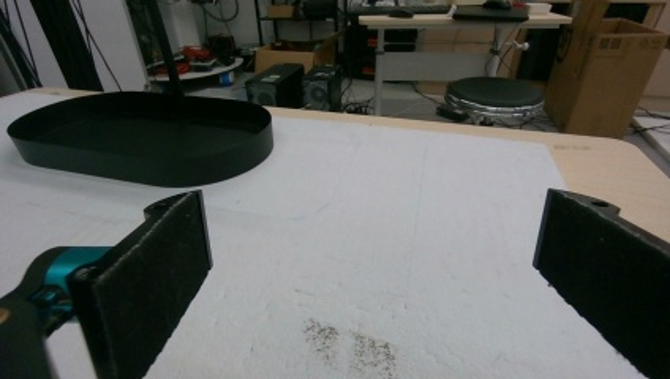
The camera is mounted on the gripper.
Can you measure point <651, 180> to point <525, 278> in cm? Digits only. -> 23.5
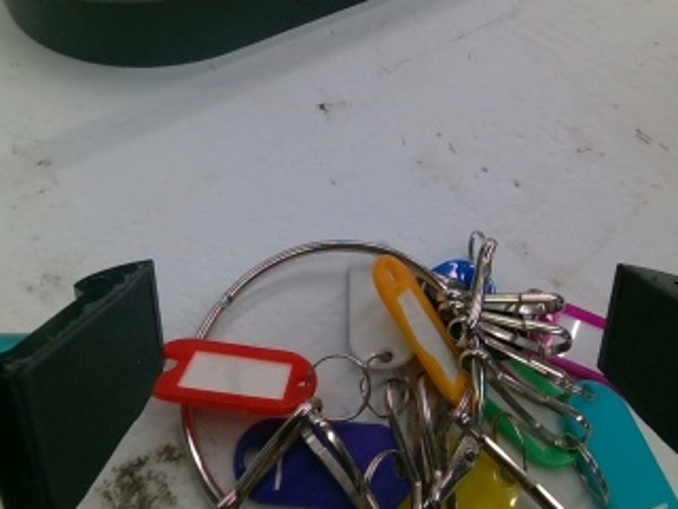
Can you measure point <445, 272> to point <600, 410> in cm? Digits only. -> 6.1
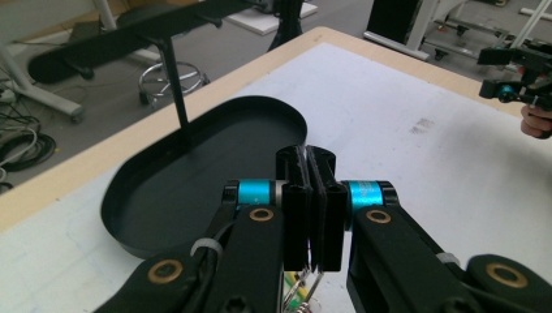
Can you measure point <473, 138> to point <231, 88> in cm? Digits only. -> 43.7
